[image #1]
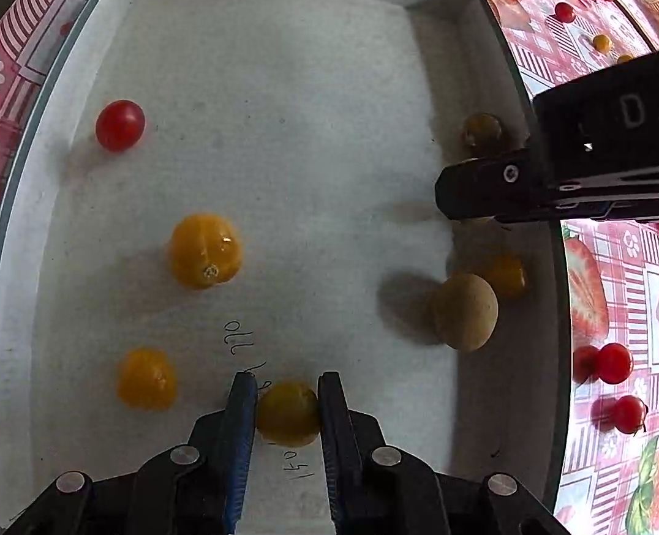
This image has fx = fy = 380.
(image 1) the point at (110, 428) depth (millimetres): 112
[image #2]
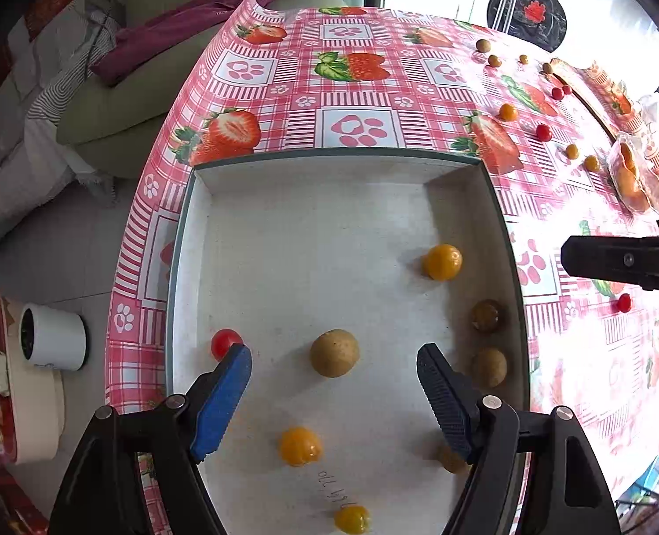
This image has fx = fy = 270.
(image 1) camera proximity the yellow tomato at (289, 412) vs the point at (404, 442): yellow tomato at (289, 412)
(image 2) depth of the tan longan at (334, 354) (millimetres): 136
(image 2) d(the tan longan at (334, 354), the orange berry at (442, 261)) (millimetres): 84
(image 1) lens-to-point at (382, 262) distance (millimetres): 147
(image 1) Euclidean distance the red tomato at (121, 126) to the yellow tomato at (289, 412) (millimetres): 120
